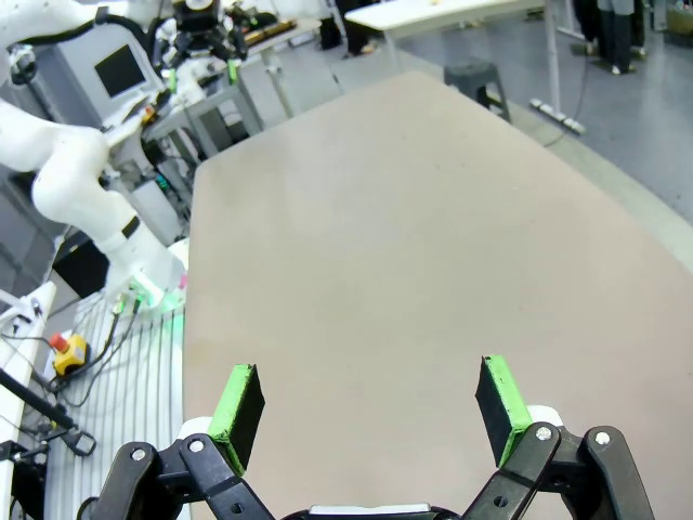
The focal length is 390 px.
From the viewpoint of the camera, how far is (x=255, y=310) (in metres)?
0.505

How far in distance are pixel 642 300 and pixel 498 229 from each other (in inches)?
7.81

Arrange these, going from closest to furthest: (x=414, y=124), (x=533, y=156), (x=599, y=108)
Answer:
(x=533, y=156), (x=414, y=124), (x=599, y=108)

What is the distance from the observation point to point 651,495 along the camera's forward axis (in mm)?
211

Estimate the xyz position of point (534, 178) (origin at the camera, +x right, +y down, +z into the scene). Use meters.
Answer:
(0.264, -0.128, 0.504)

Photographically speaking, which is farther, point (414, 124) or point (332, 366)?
point (414, 124)

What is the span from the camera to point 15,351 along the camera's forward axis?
702 millimetres

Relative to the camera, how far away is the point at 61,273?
1946mm

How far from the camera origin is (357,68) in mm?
3795

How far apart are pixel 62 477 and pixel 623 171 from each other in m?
2.387

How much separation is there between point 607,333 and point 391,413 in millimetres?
228

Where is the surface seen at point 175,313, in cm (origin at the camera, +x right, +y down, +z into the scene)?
(-36.5, 9.6, 78.4)

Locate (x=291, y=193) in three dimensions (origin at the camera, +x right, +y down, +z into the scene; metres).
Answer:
(-0.096, -0.130, 0.670)

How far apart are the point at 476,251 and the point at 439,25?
1.419 meters

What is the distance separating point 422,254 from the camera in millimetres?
477

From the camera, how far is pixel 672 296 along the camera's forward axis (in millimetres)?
316

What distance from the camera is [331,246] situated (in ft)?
1.778

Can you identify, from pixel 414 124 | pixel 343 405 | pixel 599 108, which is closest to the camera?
pixel 343 405

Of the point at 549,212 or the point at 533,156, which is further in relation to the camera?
the point at 533,156

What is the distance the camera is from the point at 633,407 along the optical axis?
0.267 meters

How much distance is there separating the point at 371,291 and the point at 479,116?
0.423m

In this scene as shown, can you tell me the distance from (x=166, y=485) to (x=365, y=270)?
16.33 inches

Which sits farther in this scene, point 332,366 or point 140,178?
point 140,178
